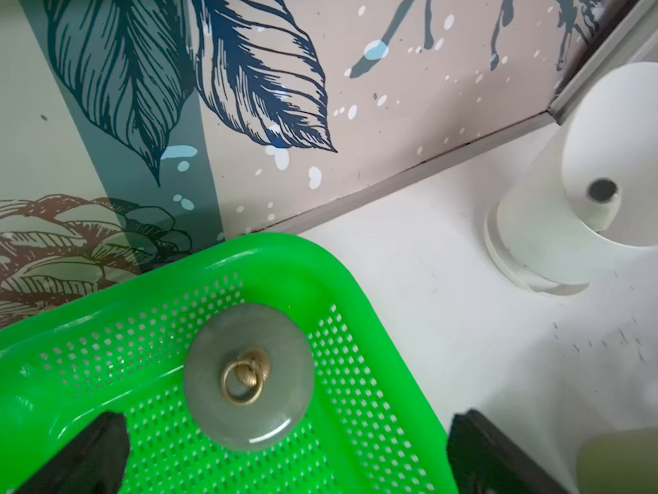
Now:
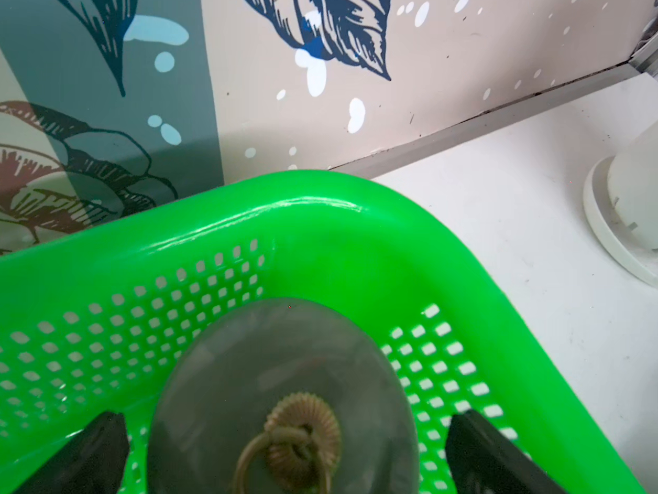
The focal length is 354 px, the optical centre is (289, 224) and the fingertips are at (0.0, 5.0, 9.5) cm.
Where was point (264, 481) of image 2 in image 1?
[235, 381]
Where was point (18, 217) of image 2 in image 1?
[95, 261]
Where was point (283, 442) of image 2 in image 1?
[244, 366]
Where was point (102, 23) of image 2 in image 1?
[150, 153]
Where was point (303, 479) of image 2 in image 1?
[253, 380]
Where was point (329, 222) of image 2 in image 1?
[276, 260]
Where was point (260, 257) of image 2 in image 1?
[240, 281]
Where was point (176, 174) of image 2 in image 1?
[190, 228]
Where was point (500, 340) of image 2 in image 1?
[362, 321]
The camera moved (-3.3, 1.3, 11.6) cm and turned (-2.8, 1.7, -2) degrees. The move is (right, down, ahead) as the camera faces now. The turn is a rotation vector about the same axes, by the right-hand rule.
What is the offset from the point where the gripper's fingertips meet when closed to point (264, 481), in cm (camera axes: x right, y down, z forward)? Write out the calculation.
Same point in image 1: (235, 381)
Lens distortion: small
Corrected for the turn = (235, 381) rotated by (2.8, -1.7, 2) degrees = (220, 359)
Parallax in y = 359 - 481 = -122 px
Pixels from centre = 359 - 224 = 135 px
Depth = (focal length · move down - pixels from centre · move ahead) / parallax = (354 · 1.3 - 135 · 11.6) / (-122) = (460.2 - 1566) / (-122) = -1105.8 / (-122) = 9.1 cm
Right of the camera ≈ -0.6 cm
Down from the camera ≈ 6.2 cm
From the fingertips = (right, down, depth) - fingertips = (-0.6, 6.2, 9.1) - (0.0, 5.0, 9.5) = (-0.6, 1.2, -0.4) cm
Between the fingers? yes
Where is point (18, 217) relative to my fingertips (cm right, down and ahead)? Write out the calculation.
Same point in image 1: (95, 261)
Lens distortion: small
Corrected for the turn = (95, 261) rotated by (2.8, -1.7, 2) degrees = (81, 237)
Parallax in x = 81 - 18 = 63 px
Pixels from centre = 81 - 289 = -208 px
Depth = (focal length · move right - pixels from centre · move ahead) / parallax = (354 · (-3.3) - (-208) · 11.6) / 63 = (-1168.2 - (-2412.8)) / 63 = 1244.6 / 63 = 19.8 cm
Right of the camera = (x - centre x) · depth / focal length = (18 - 289) · 19.8 / 354 = -15.2 cm
Down from the camera = (y - centre y) · depth / focal length = (217 - 224) · 19.8 / 354 = -0.4 cm
From the fingertips = (right, down, depth) - fingertips = (-15.2, -0.4, 19.8) - (0.0, 5.0, 9.5) = (-15.2, -5.4, 10.3) cm
Between the fingers? no
